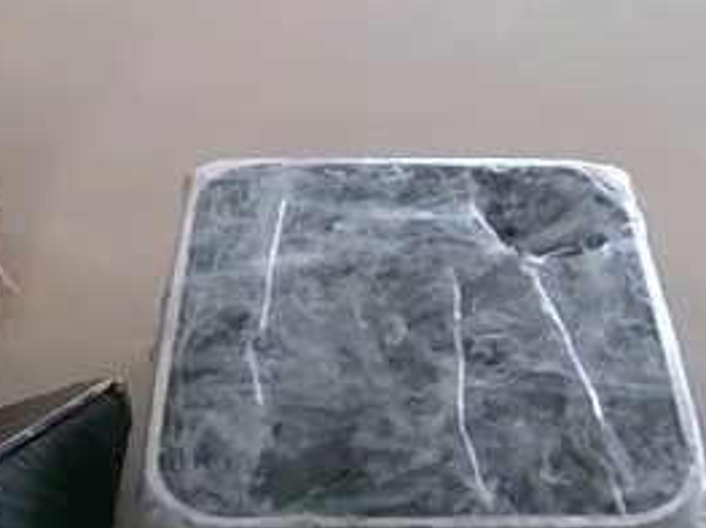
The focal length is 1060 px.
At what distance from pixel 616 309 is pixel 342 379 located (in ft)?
0.088

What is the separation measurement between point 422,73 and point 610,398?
8.1 cm

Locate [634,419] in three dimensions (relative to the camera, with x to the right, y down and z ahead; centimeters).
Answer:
(2.3, 1.3, 8.5)

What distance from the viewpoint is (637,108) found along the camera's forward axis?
0.499ft

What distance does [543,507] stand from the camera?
79 mm

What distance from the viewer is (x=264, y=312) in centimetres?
9.0

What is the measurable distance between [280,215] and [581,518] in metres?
0.039

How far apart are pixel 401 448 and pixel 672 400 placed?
23 millimetres

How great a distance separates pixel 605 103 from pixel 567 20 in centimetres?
2.4

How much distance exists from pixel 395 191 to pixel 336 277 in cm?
1.3

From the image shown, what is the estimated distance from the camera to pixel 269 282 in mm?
93

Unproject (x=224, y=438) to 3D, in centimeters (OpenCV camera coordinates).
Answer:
(-1.0, 1.3, 8.1)

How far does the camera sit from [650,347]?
9.1 centimetres

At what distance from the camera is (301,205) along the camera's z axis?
3.93 inches

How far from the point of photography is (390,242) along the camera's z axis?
97 mm

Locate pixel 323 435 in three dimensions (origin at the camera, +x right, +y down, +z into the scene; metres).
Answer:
(-0.002, 0.013, 0.082)

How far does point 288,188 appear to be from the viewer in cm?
10.1

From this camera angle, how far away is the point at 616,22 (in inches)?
6.69
